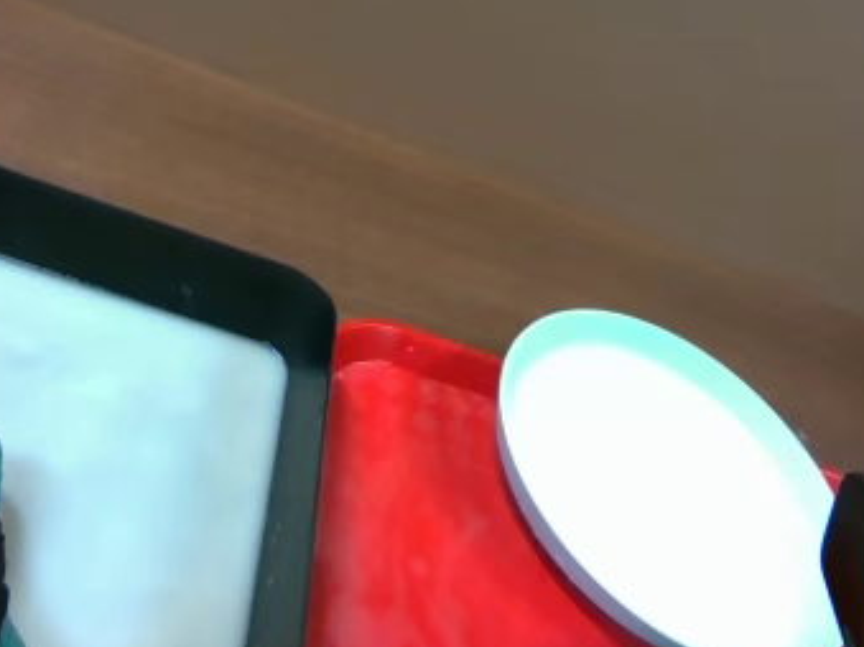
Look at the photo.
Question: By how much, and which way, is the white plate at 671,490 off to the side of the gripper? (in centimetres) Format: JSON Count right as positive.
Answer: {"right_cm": 12.4}

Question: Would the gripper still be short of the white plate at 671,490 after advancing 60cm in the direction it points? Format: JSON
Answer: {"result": false}

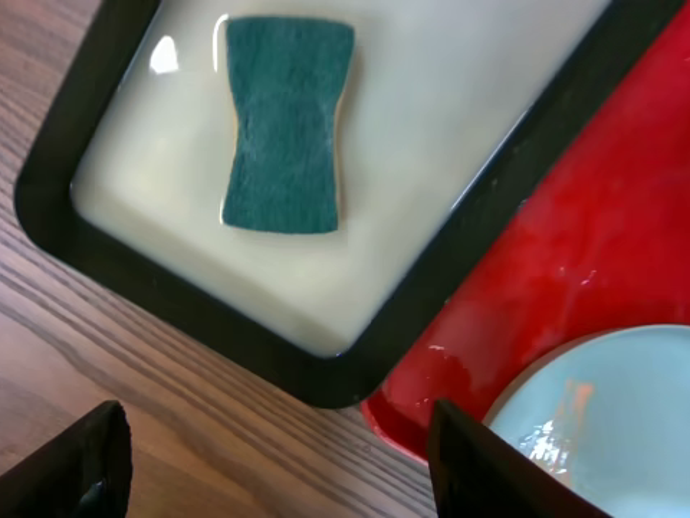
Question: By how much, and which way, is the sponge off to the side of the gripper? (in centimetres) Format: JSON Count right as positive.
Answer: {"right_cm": 0.4}

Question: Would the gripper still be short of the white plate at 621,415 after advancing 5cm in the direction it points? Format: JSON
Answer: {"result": true}

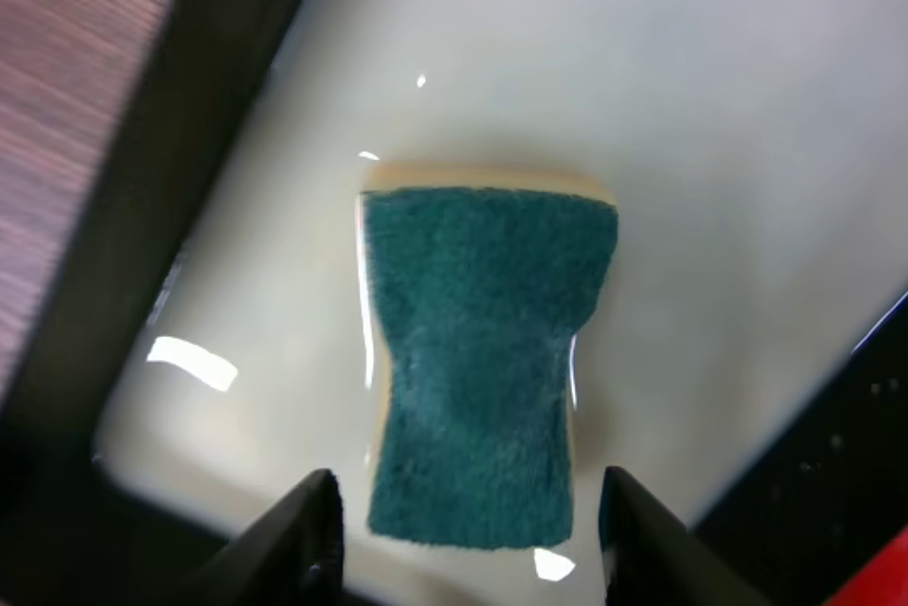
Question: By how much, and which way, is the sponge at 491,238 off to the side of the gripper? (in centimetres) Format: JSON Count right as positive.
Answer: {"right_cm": 0.5}

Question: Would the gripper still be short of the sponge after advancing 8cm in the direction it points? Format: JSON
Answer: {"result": false}

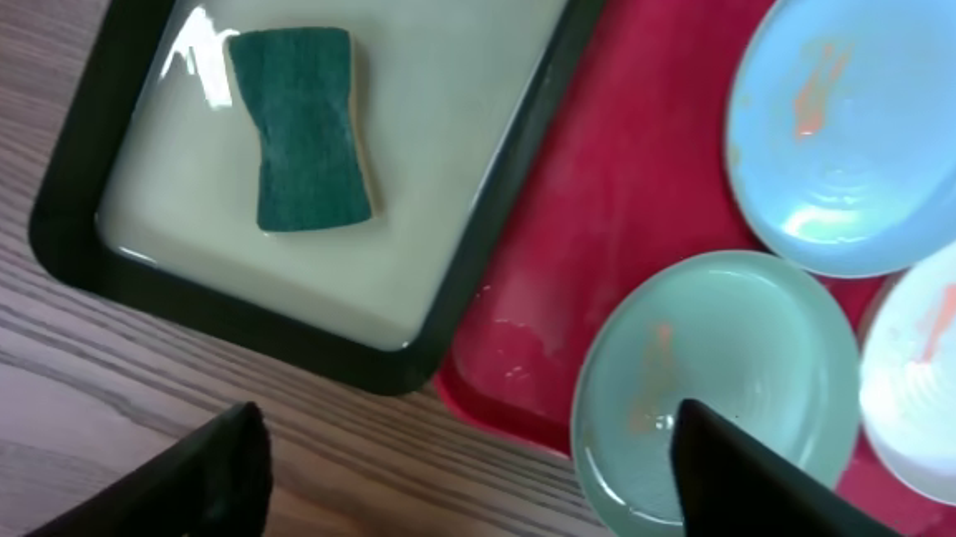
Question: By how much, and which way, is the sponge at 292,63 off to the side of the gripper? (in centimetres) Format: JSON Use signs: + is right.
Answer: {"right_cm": -7.9}

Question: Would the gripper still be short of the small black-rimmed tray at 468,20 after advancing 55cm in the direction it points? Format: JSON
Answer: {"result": false}

